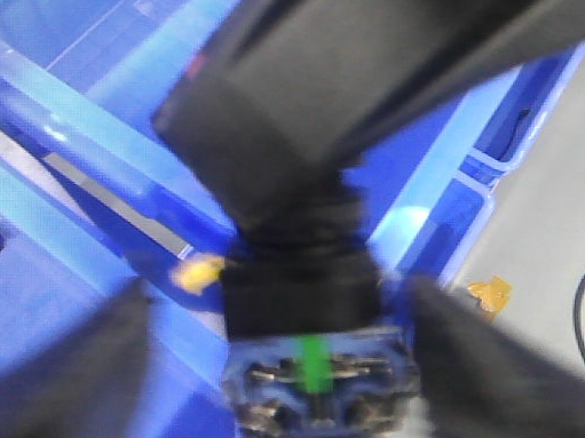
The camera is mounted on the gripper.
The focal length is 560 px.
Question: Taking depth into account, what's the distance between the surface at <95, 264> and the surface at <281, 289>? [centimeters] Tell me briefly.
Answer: That's roughly 14.0 cm.

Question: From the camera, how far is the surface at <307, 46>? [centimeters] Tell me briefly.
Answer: 8.1 cm.

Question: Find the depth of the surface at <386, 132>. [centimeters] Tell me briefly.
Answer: I'd estimate 8.6 cm.

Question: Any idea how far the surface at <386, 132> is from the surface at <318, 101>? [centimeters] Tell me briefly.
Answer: 1.2 cm or so.

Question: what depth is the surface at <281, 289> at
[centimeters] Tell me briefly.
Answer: Looks like 11.0 cm.

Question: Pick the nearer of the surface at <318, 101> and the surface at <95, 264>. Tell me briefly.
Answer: The surface at <318, 101> is closer to the camera.

